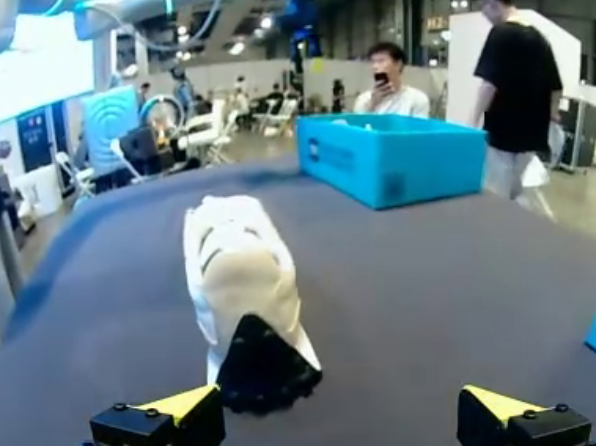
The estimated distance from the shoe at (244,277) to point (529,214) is 0.61 metres.
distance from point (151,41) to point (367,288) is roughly 6.82 metres
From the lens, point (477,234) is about 0.47 metres away.
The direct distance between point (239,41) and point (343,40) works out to 2.33 metres.
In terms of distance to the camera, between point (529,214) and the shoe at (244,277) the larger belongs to point (529,214).
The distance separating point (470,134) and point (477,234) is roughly 0.25 metres.
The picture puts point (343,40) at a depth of 6.72 metres.
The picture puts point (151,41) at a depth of 5.29 metres.
